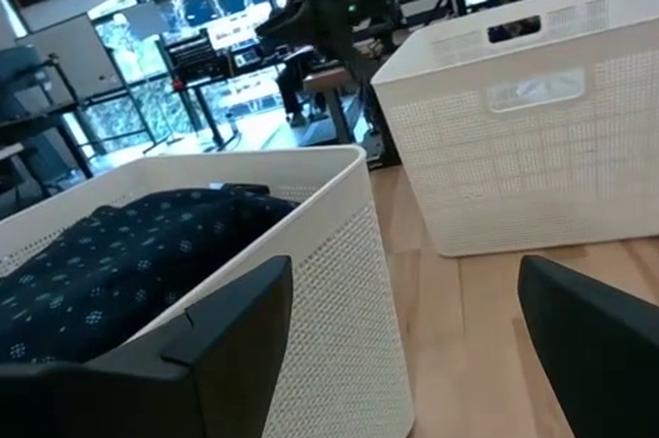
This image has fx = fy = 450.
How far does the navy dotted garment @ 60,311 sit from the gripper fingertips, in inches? 5.0 in
